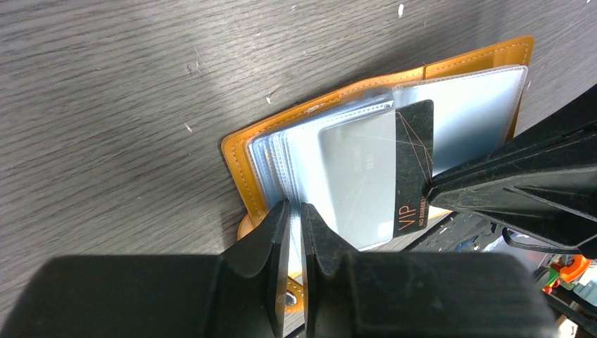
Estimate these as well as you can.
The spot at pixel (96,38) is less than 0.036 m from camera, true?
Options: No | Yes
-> No
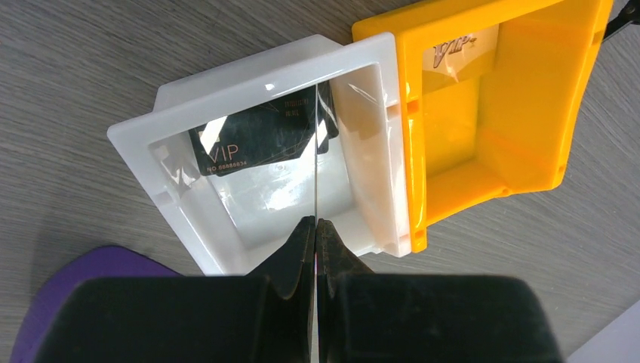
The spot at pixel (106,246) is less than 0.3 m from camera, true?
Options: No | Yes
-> Yes
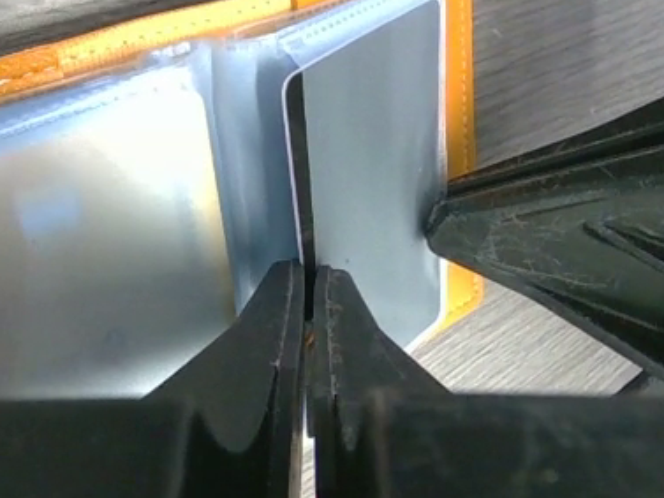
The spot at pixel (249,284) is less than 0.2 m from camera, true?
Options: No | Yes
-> Yes
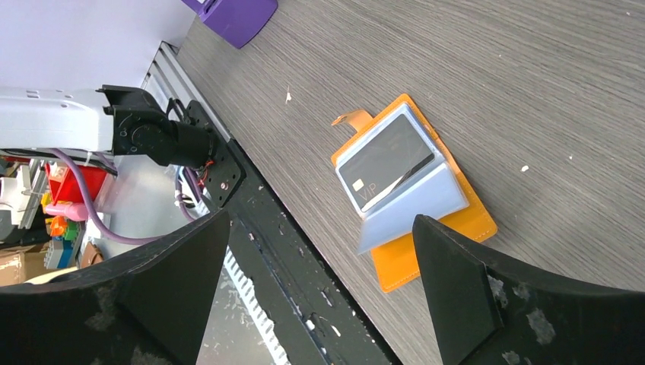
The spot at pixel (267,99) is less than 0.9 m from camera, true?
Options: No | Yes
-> Yes
